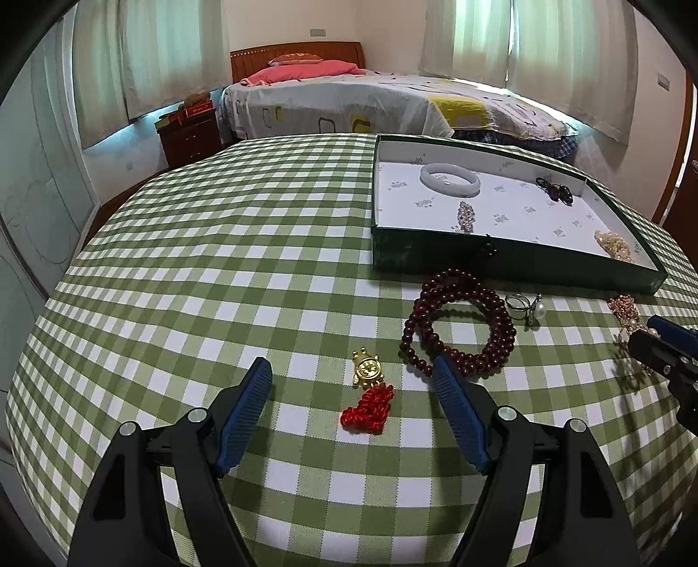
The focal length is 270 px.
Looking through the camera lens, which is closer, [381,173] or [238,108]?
[381,173]

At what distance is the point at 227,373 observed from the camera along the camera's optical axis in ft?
0.421

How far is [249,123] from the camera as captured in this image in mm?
1269

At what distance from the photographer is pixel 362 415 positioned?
10.8cm

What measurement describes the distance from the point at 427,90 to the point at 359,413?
30.46 inches

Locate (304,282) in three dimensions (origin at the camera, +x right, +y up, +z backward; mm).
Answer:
(-31, 6, -172)

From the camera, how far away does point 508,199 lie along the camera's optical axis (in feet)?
0.821

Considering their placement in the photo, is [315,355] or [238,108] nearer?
[315,355]

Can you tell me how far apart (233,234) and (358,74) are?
2271 mm

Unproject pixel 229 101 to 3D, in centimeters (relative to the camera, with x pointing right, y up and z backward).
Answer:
(-90.4, 139.4, -142.9)

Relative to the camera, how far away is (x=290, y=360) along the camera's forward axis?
0.443ft

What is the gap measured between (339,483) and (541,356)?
13.1 cm

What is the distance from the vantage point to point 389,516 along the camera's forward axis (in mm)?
82

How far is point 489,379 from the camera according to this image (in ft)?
0.404

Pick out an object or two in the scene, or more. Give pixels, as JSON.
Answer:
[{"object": "pearl ring", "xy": [526, 305]}]

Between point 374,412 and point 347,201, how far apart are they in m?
0.191

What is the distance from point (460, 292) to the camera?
15.3 cm

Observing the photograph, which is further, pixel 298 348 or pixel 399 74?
pixel 399 74
